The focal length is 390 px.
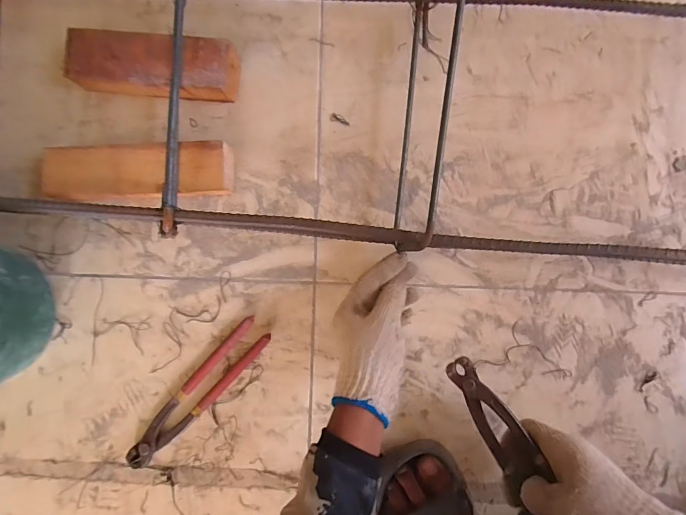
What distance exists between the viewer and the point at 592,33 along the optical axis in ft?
1.551

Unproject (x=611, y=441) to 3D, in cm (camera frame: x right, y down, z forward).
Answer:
(31.5, 21.5, 45.8)

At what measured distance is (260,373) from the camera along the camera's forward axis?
49.1cm

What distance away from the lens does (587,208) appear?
46.7 cm

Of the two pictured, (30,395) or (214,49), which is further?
(30,395)

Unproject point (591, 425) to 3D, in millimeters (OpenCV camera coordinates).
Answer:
(292, 196, 459)

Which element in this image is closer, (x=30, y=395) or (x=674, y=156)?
(x=674, y=156)

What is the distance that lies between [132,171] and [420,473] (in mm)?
482

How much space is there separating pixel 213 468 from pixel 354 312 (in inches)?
11.04

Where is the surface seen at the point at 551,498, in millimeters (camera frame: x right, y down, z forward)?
(177, 205, 333)

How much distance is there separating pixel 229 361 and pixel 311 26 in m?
0.434

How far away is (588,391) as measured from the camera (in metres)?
0.462

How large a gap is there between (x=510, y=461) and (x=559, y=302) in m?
0.190

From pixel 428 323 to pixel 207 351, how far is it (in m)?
0.276

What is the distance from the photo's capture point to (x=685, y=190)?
46.1 centimetres

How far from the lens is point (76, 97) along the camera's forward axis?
0.520 m

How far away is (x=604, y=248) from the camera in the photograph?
36.0 cm

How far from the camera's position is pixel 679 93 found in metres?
0.463

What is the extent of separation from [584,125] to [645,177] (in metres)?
0.094

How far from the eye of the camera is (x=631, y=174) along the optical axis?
465 millimetres

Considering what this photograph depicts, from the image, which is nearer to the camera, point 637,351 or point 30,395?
point 637,351
